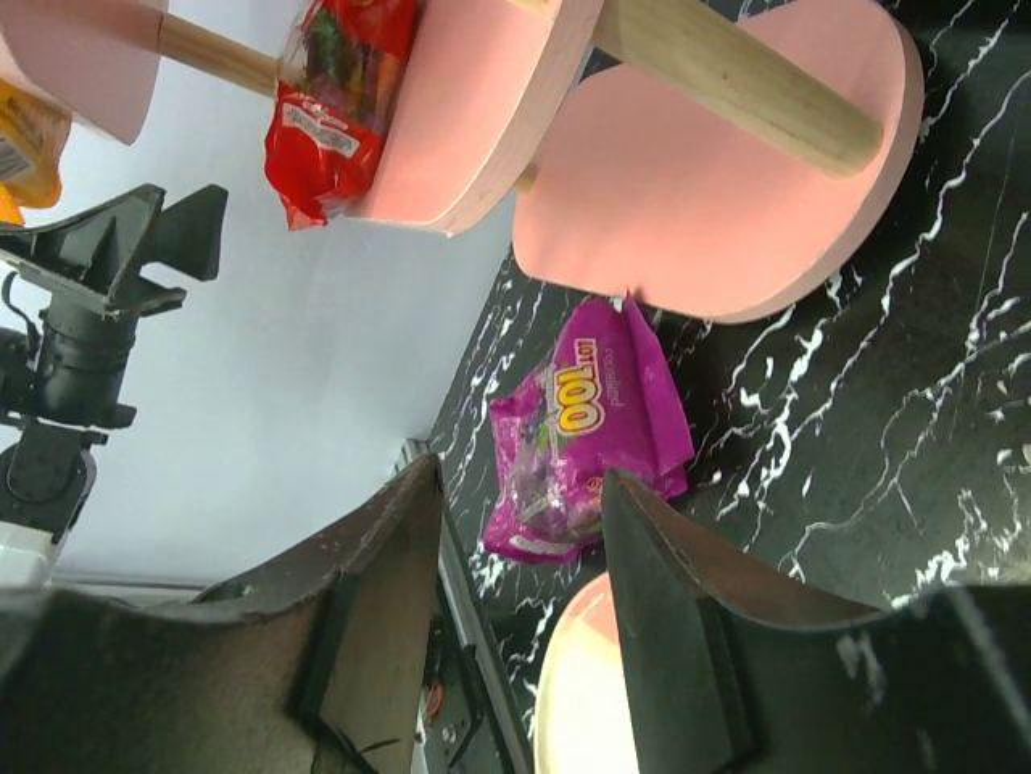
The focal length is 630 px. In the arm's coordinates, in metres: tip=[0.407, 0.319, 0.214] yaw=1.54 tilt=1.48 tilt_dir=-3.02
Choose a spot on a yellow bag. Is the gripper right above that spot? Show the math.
Yellow bag: pixel (34, 128)
Going straight down, the gripper lands at: (961, 577)
Gap right in the image ~ -0.148 m
Gap up in the image ~ 0.185 m
Image right, in the arm's axes = (cos(yaw), sin(yaw)) = (cos(1.54), sin(1.54)) = (0.031, 1.000)
Image up, in the arm's axes = (-sin(yaw), cos(yaw)) = (-1.000, 0.031)
Move = gap right * image right + gap up * image up = -0.148 * (0.031, 1.000) + 0.185 * (-1.000, 0.031) = (-0.190, -0.142) m
New position = tip + move = (0.407, 0.319) + (-0.190, -0.142) = (0.217, 0.177) m
Length of the move = sqrt((-0.190)**2 + (-0.142)**2) = 0.237 m
Lined up (within 0.02 m)? 0.237 >= 0.02, so no
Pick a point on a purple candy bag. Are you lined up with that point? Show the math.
Purple candy bag: pixel (600, 410)
Going straight down, the gripper lands at: (961, 577)
Gap right in the image ~ -0.135 m
Gap up in the image ~ 0.119 m
Image right, in the arm's axes = (cos(yaw), sin(yaw)) = (cos(1.54), sin(1.54)) = (0.031, 1.000)
Image up, in the arm's axes = (-sin(yaw), cos(yaw)) = (-1.000, 0.031)
Move = gap right * image right + gap up * image up = -0.135 * (0.031, 1.000) + 0.119 * (-1.000, 0.031) = (-0.123, -0.131) m
New position = tip + move = (0.407, 0.319) + (-0.123, -0.131) = (0.284, 0.188) m
Length of the move = sqrt((-0.123)**2 + (-0.131)**2) = 0.180 m
Lined up (within 0.02 m)? 0.180 >= 0.02, so no
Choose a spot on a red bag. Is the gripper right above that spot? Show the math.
Red bag: pixel (342, 68)
Going straight down, the gripper lands at: (961, 577)
Gap right in the image ~ -0.131 m
Gap up in the image ~ 0.300 m
Image right, in the arm's axes = (cos(yaw), sin(yaw)) = (cos(1.54), sin(1.54)) = (0.031, 1.000)
Image up, in the arm's axes = (-sin(yaw), cos(yaw)) = (-1.000, 0.031)
Move = gap right * image right + gap up * image up = -0.131 * (0.031, 1.000) + 0.300 * (-1.000, 0.031) = (-0.304, -0.122) m
New position = tip + move = (0.407, 0.319) + (-0.304, -0.122) = (0.103, 0.197) m
Length of the move = sqrt((-0.304)**2 + (-0.122)**2) = 0.328 m
Lined up (within 0.02 m)? 0.328 >= 0.02, so no
